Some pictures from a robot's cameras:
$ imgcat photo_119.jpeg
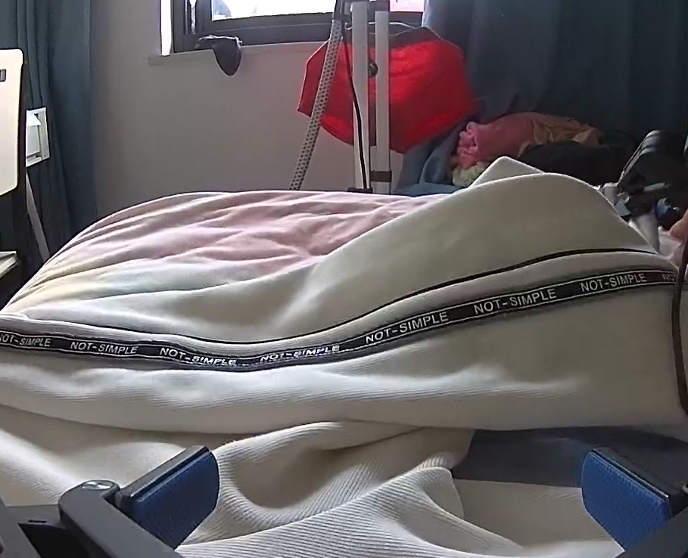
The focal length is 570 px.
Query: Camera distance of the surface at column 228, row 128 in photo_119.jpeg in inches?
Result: Roughly 65.4 in
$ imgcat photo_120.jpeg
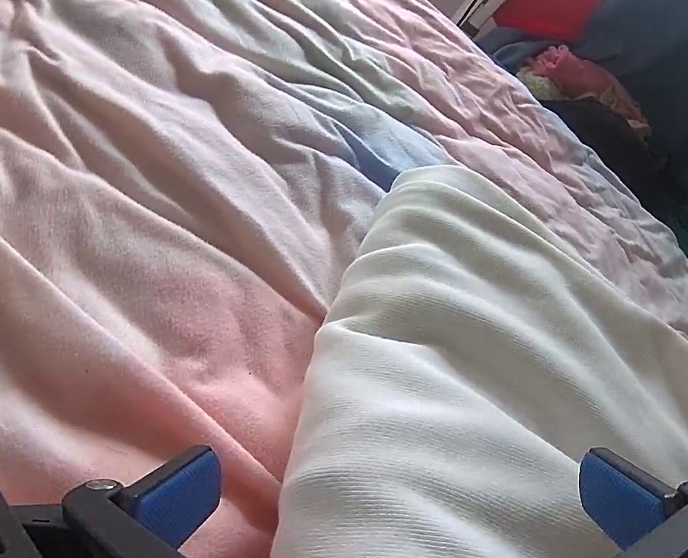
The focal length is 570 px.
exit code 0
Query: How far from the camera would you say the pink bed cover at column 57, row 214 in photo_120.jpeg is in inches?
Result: Roughly 8.3 in
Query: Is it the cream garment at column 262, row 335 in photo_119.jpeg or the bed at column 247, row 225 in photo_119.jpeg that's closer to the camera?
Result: The cream garment
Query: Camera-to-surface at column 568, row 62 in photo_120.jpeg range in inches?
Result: Roughly 53.5 in
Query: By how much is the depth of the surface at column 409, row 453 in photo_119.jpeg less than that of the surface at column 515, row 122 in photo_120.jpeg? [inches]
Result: 16.0 in
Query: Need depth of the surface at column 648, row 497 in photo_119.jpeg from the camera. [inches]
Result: Roughly 3.8 in
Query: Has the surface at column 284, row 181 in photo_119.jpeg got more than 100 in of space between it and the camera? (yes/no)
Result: No
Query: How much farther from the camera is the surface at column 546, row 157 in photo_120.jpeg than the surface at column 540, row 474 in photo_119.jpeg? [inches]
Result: 16.3 in
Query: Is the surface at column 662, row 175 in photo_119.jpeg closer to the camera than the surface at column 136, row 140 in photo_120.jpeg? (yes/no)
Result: No
